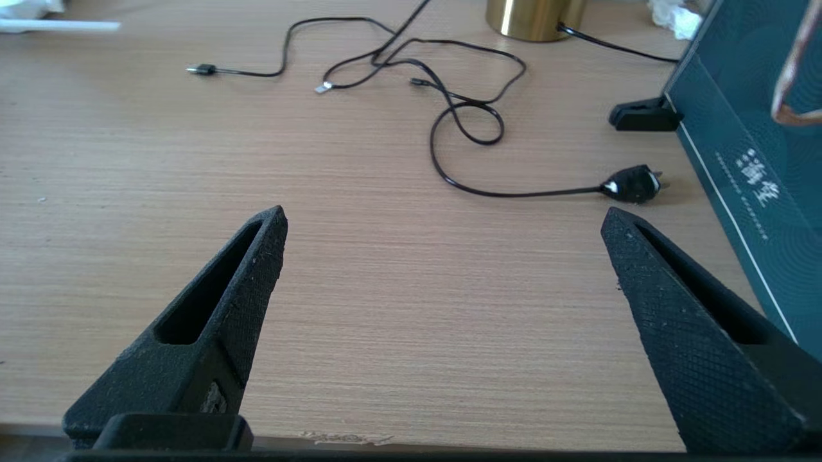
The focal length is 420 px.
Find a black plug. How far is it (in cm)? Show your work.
Pixel: (632, 187)
Endpoints: (604, 193), (658, 179)
Span in pixels = sqrt((658 - 604)^2 + (193 - 179)^2) = 56 px
Real span: about 4.7 cm
Distance = focal length * real span / span in pixels = 420 * 4.7 / 56 = 35.2 cm
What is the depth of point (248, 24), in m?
0.514
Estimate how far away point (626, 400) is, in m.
0.254
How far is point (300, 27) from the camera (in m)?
0.507
